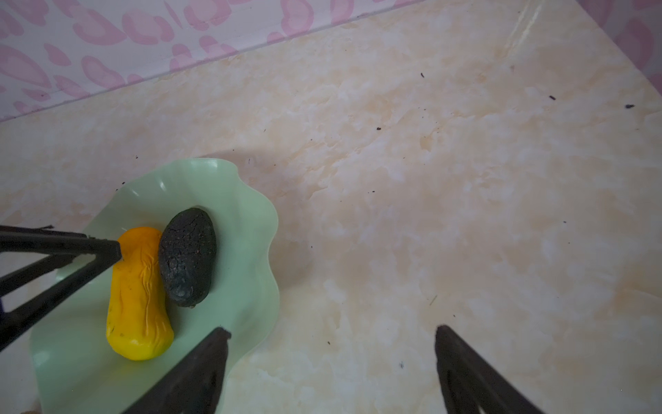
Would a 200 millimeters advance of the TCP along its approach vector fall short of the dark bumpy avocado at pixel (187, 245)? Yes or no?
Answer:
No.
What's the vertical misalignment between the gripper heading and the glossy mint-green wavy-rimmed bowl at pixel (88, 380), seen in the wrist cam?
Answer:
Around 122 millimeters down, I think.
How far should I advance the hand so its fingertips are level with the glossy mint-green wavy-rimmed bowl at pixel (88, 380)?
Answer:
53 millimeters forward.
